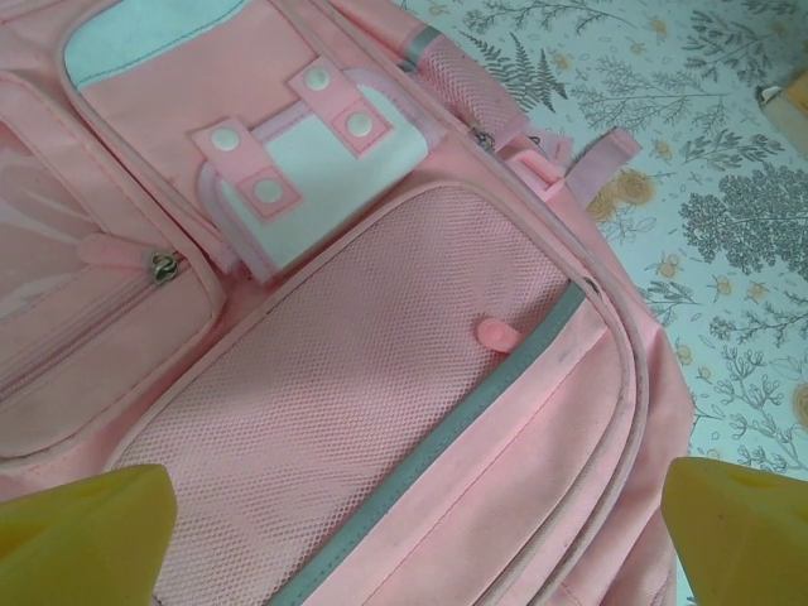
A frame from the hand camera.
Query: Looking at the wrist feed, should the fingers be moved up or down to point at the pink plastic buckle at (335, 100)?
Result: up
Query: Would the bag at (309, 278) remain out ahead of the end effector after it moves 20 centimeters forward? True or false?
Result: False
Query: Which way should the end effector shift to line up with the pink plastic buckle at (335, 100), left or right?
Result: left
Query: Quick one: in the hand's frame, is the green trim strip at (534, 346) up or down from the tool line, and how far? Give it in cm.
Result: 4.2 down
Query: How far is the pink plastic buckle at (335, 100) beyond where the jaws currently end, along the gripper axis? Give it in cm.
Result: 21.0
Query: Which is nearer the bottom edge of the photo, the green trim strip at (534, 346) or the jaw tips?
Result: The jaw tips
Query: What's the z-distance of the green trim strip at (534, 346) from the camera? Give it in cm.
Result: 22.1
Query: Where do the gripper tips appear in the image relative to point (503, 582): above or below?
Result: Above
